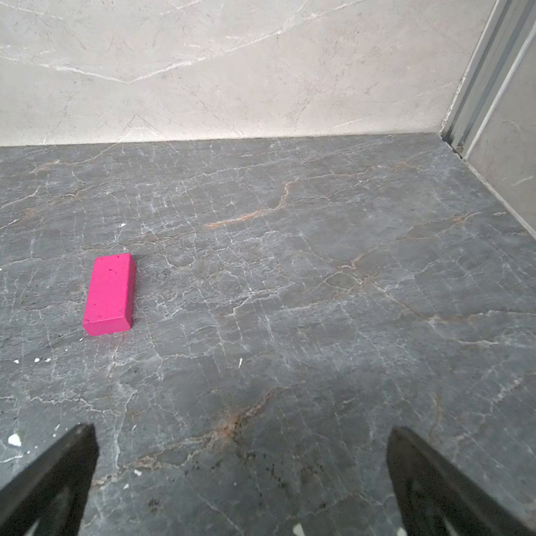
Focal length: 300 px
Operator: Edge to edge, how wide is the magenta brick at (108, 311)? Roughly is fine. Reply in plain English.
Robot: The estimated width of the magenta brick at (108, 311) is 3 centimeters.
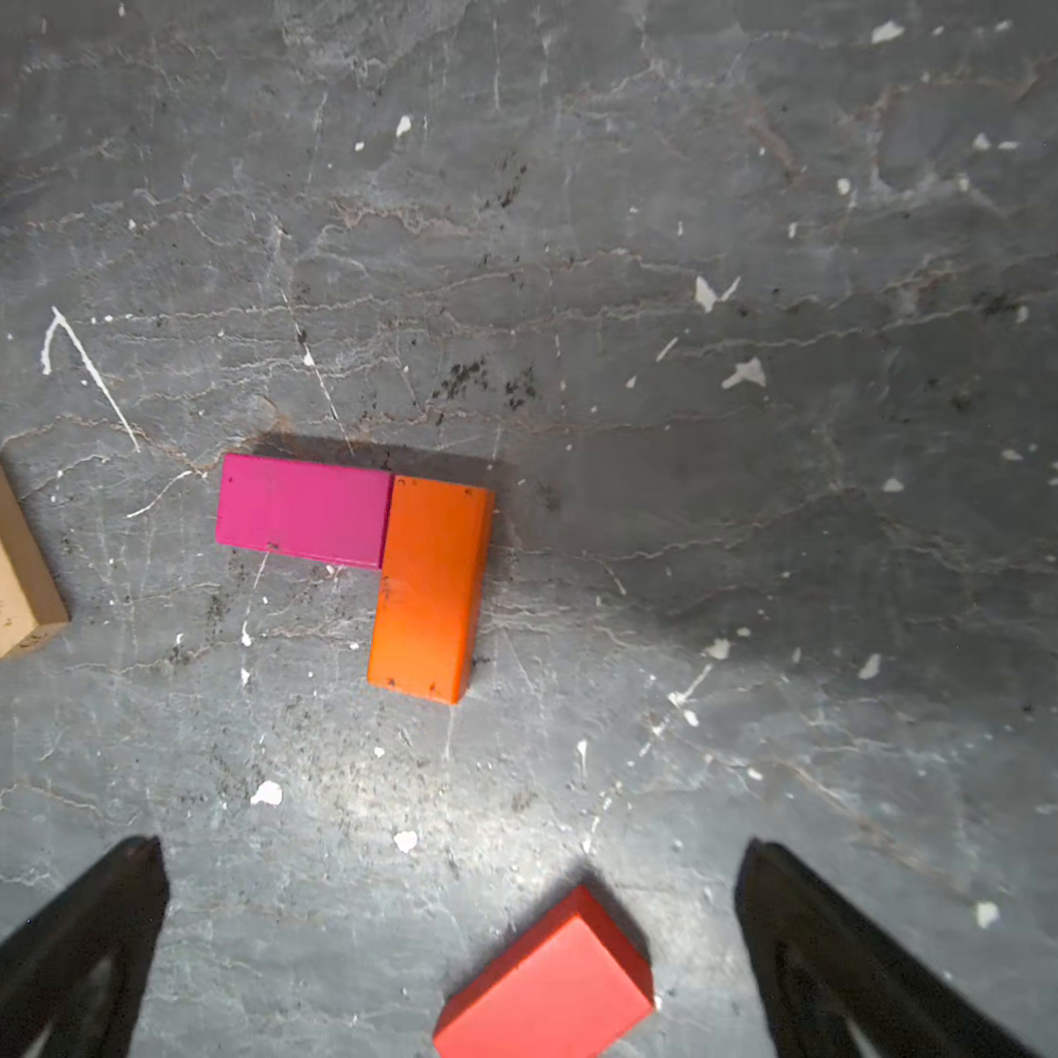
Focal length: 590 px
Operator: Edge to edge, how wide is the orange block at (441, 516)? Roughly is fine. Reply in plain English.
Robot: The estimated width of the orange block at (441, 516) is 3 centimeters.
